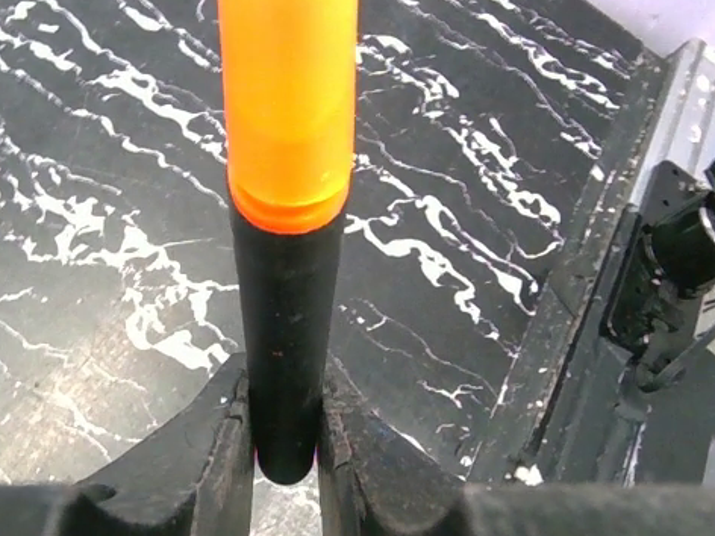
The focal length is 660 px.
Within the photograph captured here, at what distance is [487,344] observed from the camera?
44.3cm

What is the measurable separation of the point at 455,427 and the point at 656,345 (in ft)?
0.595

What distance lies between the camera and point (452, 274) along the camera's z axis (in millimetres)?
456

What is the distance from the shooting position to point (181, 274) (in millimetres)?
375

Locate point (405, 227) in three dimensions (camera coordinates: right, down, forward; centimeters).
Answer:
(3.2, -2.7, 45.7)

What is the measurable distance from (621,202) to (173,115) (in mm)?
366

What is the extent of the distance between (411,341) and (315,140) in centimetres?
35.4

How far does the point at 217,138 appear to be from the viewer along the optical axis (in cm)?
42.7

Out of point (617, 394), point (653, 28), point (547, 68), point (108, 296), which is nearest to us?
point (108, 296)

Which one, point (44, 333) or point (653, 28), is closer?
point (44, 333)

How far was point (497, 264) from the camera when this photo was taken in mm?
476

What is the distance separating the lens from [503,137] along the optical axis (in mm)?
536

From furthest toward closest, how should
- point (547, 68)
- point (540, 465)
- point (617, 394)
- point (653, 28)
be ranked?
point (653, 28)
point (547, 68)
point (617, 394)
point (540, 465)

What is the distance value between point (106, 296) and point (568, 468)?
307 mm

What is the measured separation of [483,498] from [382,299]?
391 millimetres

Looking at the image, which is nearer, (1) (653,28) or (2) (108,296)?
(2) (108,296)

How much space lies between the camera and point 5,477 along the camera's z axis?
0.294m

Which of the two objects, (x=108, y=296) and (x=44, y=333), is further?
(x=108, y=296)

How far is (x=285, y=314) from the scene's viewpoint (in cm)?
9.3

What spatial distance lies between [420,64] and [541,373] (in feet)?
0.845

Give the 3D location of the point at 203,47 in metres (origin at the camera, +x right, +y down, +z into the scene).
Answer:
(-0.108, -0.154, 0.455)

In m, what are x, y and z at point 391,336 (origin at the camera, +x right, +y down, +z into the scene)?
(0.021, 0.044, 0.416)

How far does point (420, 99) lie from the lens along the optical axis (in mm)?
517
